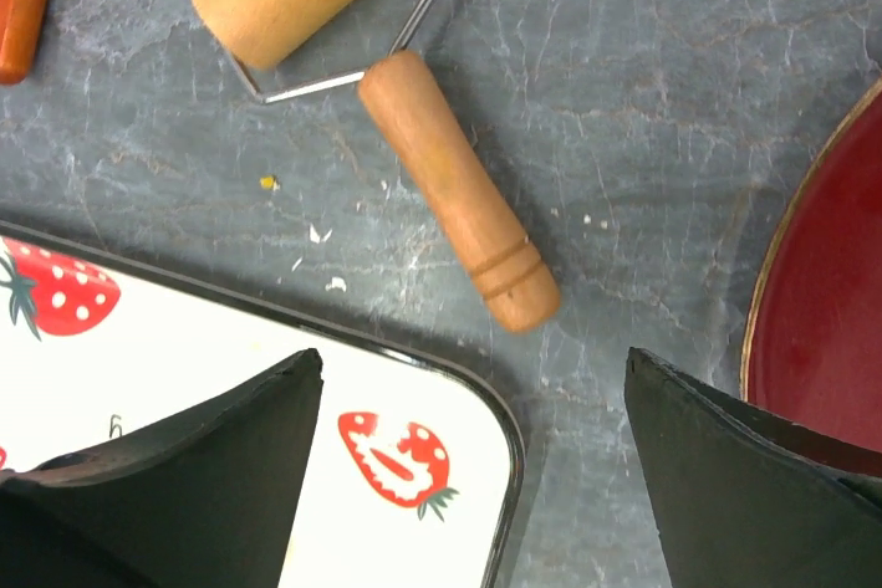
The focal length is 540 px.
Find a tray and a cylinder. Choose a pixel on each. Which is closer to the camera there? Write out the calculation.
Tray: pixel (90, 331), depth: about 29.1 cm
Cylinder: pixel (401, 95), depth: about 19.6 cm
Comparison: 19.6 < 29.1
Closer: cylinder
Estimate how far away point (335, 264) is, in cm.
25.1
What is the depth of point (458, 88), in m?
0.223
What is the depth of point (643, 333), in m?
0.223
